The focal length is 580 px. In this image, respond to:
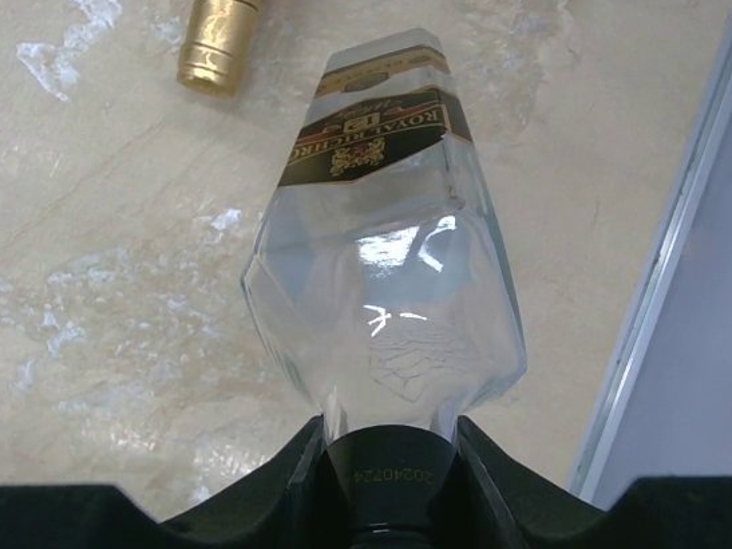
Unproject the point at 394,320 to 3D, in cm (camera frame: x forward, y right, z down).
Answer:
(13.1, 0.6, 1.0)

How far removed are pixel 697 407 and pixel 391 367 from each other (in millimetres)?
296

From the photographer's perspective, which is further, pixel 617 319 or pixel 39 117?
pixel 617 319

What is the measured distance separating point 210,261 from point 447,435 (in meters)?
0.221

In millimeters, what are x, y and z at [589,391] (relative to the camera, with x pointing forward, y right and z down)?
(359, 142, 74)

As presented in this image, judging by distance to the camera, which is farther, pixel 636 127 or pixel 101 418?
pixel 636 127

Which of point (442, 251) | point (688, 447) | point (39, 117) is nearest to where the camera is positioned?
point (442, 251)

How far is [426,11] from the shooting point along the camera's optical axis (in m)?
0.330

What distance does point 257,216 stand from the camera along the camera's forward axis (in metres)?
0.319

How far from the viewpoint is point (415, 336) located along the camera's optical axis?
13.0cm

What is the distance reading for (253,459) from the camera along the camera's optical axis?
0.324 metres

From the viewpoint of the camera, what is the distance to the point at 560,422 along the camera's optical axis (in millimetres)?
356

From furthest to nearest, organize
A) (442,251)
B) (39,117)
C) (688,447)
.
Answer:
(688,447)
(39,117)
(442,251)

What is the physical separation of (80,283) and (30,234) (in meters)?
0.034

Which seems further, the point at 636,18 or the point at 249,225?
the point at 636,18

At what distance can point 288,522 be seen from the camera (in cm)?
7.3

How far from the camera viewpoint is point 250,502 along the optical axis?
8.2 centimetres

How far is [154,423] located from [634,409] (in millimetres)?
291

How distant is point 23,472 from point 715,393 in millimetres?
387

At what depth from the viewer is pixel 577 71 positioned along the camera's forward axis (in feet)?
1.141

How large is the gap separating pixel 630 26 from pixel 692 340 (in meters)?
0.202

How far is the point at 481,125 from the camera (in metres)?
0.339

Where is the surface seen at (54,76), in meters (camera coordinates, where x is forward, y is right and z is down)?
(0.299, -0.156, -0.099)
